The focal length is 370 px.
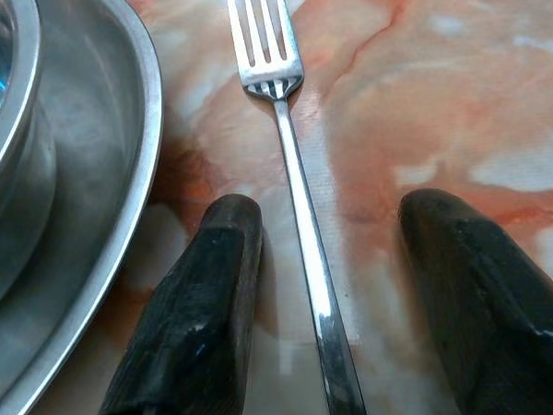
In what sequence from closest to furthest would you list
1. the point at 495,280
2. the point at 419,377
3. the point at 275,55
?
the point at 495,280 → the point at 419,377 → the point at 275,55

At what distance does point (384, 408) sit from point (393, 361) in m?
0.01

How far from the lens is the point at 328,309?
94mm

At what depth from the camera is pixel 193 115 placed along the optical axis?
12.9 cm

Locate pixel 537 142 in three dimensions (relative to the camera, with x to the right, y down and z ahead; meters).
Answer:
(0.080, -0.020, 0.114)

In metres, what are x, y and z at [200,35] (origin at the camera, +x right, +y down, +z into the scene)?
(-0.030, -0.068, 0.147)

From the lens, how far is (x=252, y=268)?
7.7 cm

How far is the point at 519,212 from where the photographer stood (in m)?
0.11

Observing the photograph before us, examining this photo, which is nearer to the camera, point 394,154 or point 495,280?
point 495,280

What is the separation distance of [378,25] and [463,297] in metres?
0.12

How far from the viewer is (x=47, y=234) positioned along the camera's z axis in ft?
0.36

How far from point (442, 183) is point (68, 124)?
0.394 ft

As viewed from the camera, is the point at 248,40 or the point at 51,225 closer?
the point at 51,225

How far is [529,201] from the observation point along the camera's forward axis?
107 millimetres

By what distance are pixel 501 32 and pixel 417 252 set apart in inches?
3.89

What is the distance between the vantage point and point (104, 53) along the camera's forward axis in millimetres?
120

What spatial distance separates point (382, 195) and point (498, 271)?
5.1 centimetres

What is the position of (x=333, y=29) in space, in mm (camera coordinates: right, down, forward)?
(22, -68, 143)

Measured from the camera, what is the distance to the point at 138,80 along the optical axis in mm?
100

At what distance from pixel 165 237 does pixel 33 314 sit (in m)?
0.04

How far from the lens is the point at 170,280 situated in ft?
0.21

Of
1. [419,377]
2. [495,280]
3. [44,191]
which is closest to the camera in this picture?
[495,280]

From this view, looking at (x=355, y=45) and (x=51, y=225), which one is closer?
(x=51, y=225)
